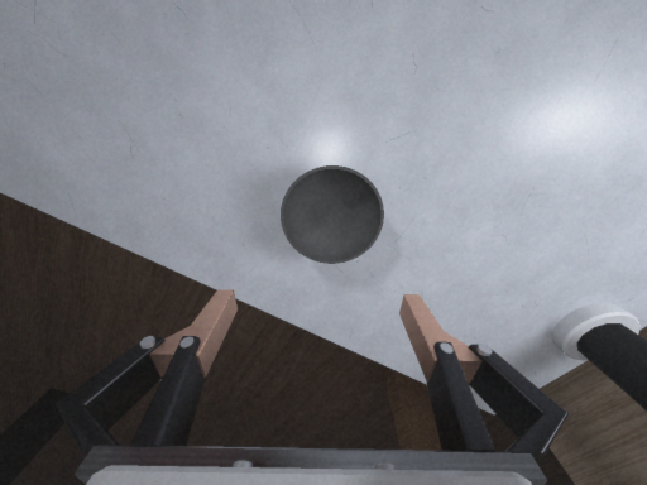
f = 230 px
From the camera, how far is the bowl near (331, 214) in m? Close to 0.248 m.
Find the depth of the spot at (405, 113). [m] 0.208 m, roughly.
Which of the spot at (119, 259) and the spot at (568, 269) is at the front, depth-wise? Closer: the spot at (568, 269)
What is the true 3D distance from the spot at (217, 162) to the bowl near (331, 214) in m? About 0.128 m.
